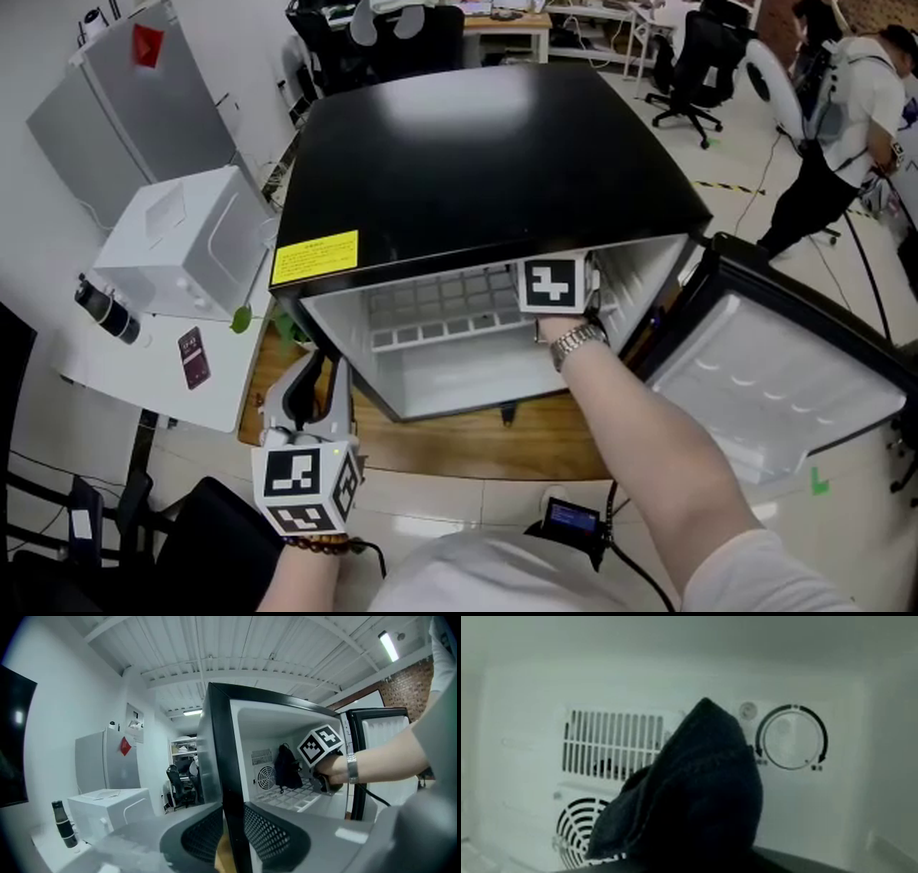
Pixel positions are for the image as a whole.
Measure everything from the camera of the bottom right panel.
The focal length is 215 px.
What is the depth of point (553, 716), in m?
0.14
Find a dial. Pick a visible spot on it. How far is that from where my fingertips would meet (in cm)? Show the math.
Where the fingertips would meet: pixel (709, 841), depth ~ 10.7 cm
Dial: pixel (791, 737), depth ~ 12.6 cm
Forward = object depth - fingertip depth = 12.6 - 10.7 = 1.9 cm
Right of the fingertips ~ 4.8 cm
Down from the fingertips ~ -5.4 cm
Straight-line distance = sqrt(forward**2 + right**2 + down**2) = sqrt(1.9**2 + 4.8**2 + (-5.4)**2) = 7.5 cm
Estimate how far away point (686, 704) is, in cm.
13.2
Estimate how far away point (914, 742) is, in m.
0.08
